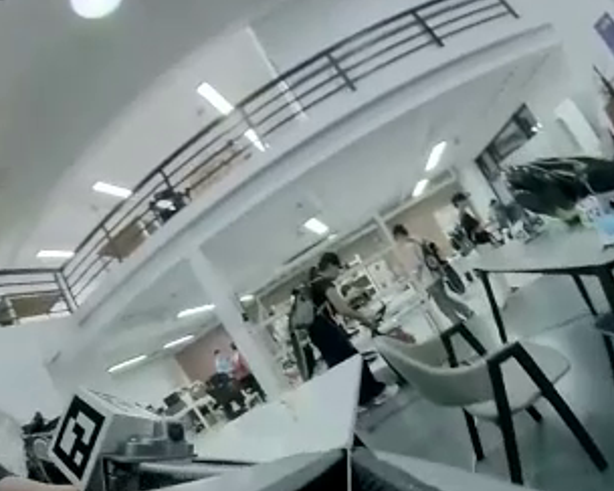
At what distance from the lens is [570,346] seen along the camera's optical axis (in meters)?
1.359

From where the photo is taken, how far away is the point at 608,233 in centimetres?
58.6

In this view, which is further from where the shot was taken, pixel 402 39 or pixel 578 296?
pixel 402 39

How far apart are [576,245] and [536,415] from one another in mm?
837

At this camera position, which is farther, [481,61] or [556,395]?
[481,61]

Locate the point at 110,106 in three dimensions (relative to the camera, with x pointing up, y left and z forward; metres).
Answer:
(2.160, 2.960, 4.237)

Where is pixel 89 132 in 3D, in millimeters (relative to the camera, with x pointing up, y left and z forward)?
(1844, 3371, 4348)

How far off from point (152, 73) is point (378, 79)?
3191mm

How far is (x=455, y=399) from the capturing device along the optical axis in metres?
0.734

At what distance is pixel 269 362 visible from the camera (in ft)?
11.228

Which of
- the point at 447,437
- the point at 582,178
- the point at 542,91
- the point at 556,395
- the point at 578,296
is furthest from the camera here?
the point at 542,91

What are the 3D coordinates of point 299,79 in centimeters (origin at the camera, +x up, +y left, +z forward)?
(207.7, 12.3, 373.7)

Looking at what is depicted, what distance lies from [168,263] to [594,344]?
13.962 ft

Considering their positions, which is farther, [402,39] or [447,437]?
[402,39]

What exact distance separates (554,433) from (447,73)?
3705mm

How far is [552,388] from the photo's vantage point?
2.112 ft

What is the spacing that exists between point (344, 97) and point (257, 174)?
1.327 m

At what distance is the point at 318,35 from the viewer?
3.854m

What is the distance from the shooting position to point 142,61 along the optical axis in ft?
13.218

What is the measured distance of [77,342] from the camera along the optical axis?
4122mm

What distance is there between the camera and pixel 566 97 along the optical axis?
10.552 feet

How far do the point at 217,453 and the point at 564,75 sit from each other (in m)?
5.204

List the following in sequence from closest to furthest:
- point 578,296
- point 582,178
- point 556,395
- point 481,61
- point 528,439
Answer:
point 556,395 → point 582,178 → point 528,439 → point 578,296 → point 481,61
